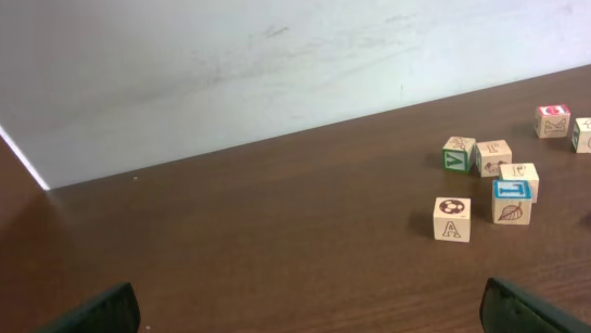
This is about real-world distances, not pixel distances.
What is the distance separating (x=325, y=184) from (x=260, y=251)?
0.428ft

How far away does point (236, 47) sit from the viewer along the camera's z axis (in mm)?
570

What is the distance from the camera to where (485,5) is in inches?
20.88

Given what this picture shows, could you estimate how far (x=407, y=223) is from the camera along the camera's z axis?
14.03 inches

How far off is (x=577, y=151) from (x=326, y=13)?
382mm

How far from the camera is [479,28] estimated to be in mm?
547

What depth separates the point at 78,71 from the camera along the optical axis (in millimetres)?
595

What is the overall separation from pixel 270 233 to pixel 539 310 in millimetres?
344

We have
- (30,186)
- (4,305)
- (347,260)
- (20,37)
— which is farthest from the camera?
(30,186)

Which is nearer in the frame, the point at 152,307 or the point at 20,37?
the point at 152,307

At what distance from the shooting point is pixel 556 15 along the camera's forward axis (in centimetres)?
53.4

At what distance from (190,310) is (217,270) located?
0.167ft

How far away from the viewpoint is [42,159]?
26.73 inches

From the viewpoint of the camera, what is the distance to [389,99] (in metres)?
0.608

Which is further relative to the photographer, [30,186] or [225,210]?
[30,186]

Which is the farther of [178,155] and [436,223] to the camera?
[178,155]

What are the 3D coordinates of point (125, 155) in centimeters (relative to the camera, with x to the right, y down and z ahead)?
(-31.8, -2.0, 67.2)

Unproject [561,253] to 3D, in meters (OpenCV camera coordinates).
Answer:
(0.220, 0.072, 0.276)

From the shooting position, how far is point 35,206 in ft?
2.128

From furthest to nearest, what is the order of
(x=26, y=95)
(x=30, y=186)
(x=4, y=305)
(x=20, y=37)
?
(x=30, y=186)
(x=26, y=95)
(x=20, y=37)
(x=4, y=305)

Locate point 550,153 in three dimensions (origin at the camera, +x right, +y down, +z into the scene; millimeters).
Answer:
(296, -15, 392)

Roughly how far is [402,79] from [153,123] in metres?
0.442

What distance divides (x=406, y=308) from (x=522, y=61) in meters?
0.506
